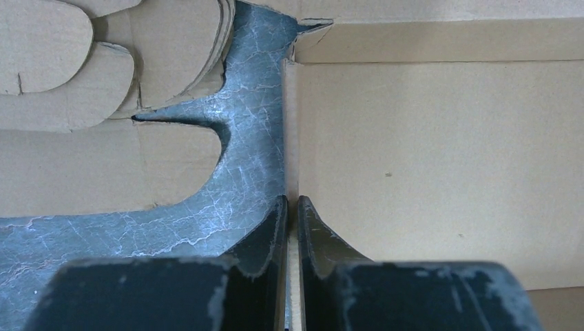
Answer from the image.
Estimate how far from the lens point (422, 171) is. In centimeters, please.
20.2
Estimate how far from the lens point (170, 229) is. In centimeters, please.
20.2
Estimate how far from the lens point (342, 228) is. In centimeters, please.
21.0
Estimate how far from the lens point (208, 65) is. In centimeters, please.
14.5
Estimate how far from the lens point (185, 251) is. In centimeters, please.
20.8
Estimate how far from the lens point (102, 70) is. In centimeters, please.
14.6
